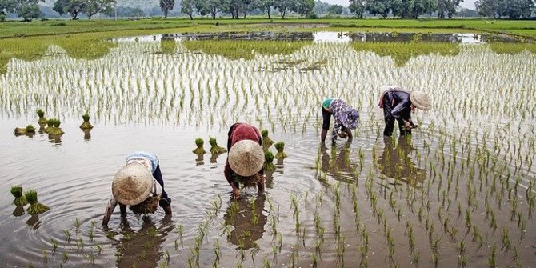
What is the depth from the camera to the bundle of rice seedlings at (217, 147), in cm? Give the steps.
Edges: (209, 136), (224, 152)
Actual size across the line of sight ≈ 31.0 cm
Apparent size = √((224 - 209)² + (152 - 136)²) = 22 px
Focal length ≈ 500 px
Distance from the camera = focal length × actual size / apparent size = 500 × 31.0 / 22 = 704.5 cm
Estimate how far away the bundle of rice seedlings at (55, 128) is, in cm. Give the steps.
Edges: (44, 131), (63, 131)
Actual size across the line of sight ≈ 30.7 cm
Apparent size = 63 - 44 = 19 px
Distance from the camera = focal length × actual size / apparent size = 500 × 30.7 / 19 = 807.9 cm
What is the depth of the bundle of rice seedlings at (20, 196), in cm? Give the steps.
Edges: (15, 185), (21, 205)
Actual size across the line of sight ≈ 21.9 cm
Apparent size = √((21 - 15)² + (205 - 185)²) = 21 px
Distance from the camera = focal length × actual size / apparent size = 500 × 21.9 / 21 = 521.4 cm
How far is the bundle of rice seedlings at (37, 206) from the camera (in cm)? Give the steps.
Edges: (25, 191), (43, 212)
Actual size across the line of sight ≈ 27.5 cm
Apparent size = √((43 - 25)² + (212 - 191)²) = 28 px
Distance from the camera = focal length × actual size / apparent size = 500 × 27.5 / 28 = 491.1 cm
